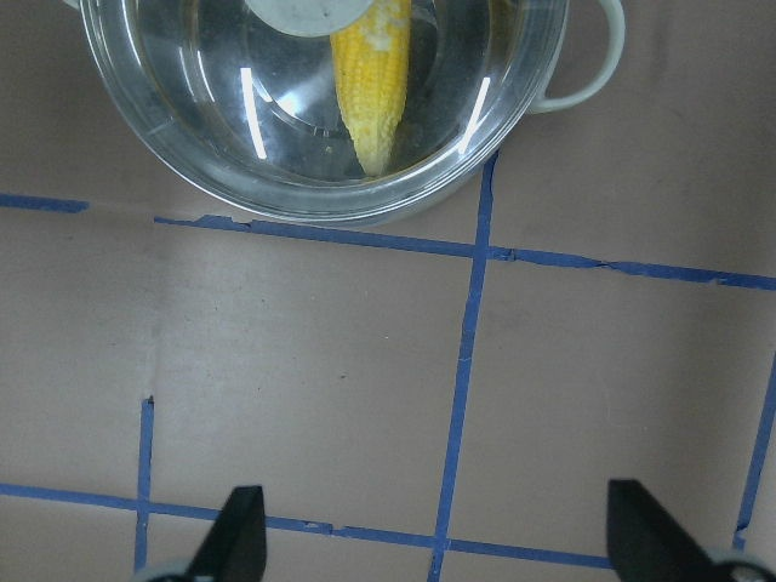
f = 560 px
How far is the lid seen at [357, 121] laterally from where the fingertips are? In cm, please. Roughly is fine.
Left by 3 centimetres.
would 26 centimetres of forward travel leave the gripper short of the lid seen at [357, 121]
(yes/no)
No.
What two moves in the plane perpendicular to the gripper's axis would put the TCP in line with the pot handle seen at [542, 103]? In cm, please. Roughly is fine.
Right by 7 centimetres, then up by 14 centimetres.
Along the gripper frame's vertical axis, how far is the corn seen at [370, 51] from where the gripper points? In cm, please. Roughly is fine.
Up by 17 centimetres.
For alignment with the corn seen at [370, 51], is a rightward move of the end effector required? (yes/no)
No.
